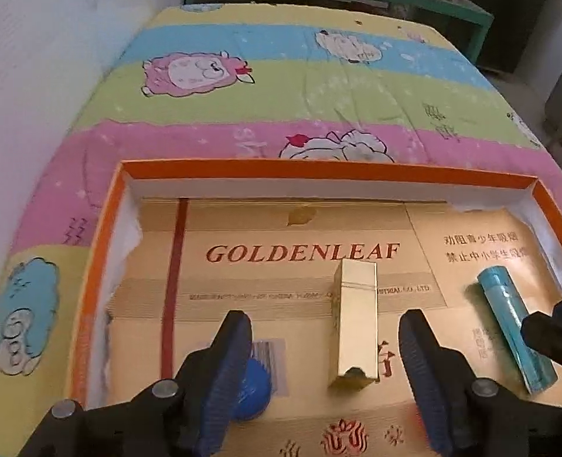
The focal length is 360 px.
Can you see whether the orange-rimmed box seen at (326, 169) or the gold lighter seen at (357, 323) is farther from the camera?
the orange-rimmed box

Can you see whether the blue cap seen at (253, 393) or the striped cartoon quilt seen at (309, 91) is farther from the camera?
the striped cartoon quilt

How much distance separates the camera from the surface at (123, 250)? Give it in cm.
roughly 19.5 centimeters

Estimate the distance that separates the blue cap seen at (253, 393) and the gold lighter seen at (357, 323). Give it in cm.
roughly 5.6 centimeters

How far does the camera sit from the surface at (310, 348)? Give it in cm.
roughly 16.6 centimeters

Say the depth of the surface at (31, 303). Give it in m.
roughly 0.171 meters

